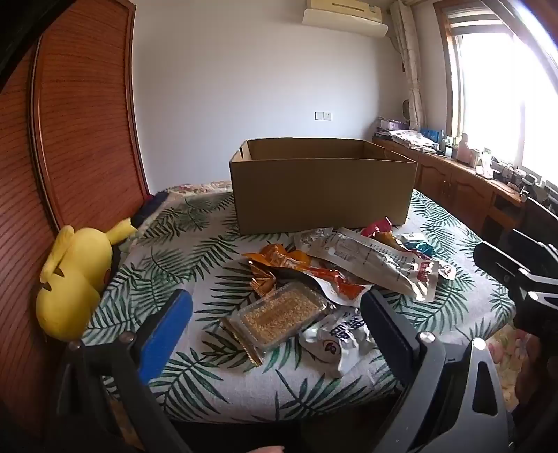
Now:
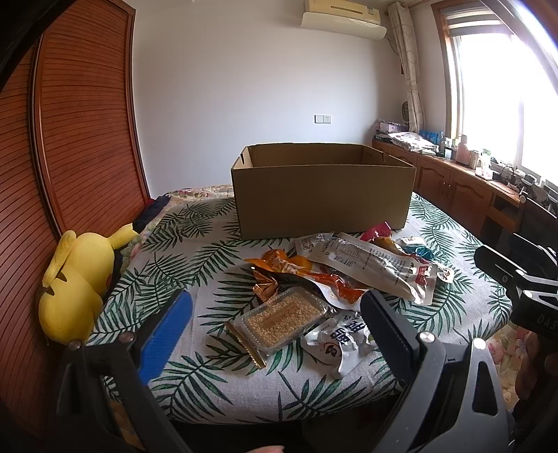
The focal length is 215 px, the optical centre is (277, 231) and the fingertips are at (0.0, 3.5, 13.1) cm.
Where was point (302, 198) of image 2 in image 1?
[301, 192]
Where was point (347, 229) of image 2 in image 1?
[347, 225]
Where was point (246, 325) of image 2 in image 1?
[243, 321]
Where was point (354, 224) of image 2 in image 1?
[354, 220]
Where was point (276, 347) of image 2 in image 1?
[273, 344]
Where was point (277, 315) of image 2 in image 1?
[275, 311]
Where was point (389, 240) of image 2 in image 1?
[390, 236]
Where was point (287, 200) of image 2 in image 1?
[286, 194]
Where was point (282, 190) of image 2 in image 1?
[281, 183]
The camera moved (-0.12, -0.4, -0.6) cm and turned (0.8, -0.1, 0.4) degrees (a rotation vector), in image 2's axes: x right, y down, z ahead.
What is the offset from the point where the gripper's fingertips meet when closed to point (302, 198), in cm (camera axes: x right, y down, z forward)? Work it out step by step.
Match in image 1: (301, 192)
Lens distortion: small
Without the rotation = (301, 192) rotated by (-0.8, 0.1, -0.4) degrees = (301, 195)
Parallax in y = 195 - 198 = -3 px, too small to triangulate
Depth ~ 31.5 cm
Right of the camera ~ 3.8 cm
Down from the camera ~ -4.9 cm
From the fingertips = (right, down, depth) - fingertips = (3.8, -4.9, 31.5) - (0.0, 3.5, 13.1) = (3.8, -8.4, 18.4) cm
Between the fingers? no
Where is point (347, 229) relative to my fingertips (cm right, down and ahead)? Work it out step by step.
Match in image 1: (347, 225)
Lens distortion: small
Without the rotation = (347, 225) rotated by (-0.8, 0.1, -0.4) degrees = (347, 228)
Parallax in y = 228 - 229 = -1 px, too small to triangulate
Depth ~ 35.1 cm
Right of the camera ~ 11.9 cm
Down from the camera ~ -0.3 cm
From the fingertips = (right, down, depth) - fingertips = (11.9, -0.3, 35.1) - (0.0, 3.5, 13.1) = (11.9, -3.8, 22.0) cm
Between the fingers? no
